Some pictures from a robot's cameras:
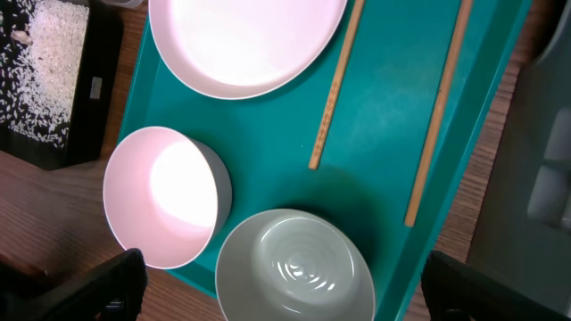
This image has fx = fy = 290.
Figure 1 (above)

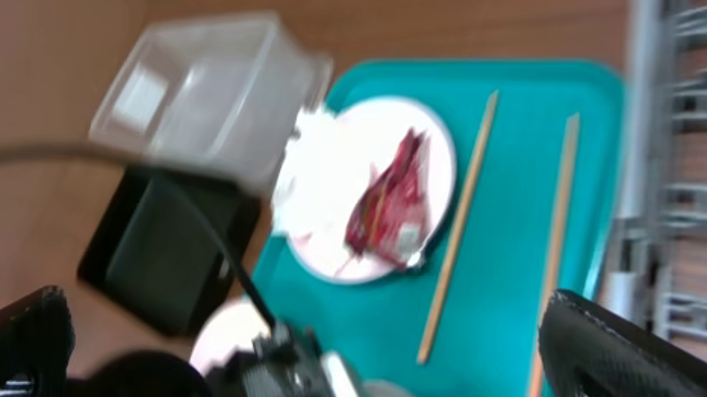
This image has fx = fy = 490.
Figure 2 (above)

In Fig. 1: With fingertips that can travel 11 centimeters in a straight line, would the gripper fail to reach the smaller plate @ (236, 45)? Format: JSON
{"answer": true}
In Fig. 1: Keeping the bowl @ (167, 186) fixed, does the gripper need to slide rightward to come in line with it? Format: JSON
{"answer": false}
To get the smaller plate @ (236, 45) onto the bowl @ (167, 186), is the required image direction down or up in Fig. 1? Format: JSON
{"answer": "down"}
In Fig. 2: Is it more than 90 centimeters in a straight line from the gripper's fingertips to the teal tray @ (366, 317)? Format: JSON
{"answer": false}
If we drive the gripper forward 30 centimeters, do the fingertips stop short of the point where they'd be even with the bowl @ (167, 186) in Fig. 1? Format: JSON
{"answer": false}
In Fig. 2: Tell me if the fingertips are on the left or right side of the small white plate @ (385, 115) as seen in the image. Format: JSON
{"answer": "left"}
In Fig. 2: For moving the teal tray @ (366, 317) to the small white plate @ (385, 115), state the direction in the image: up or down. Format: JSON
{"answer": "up"}
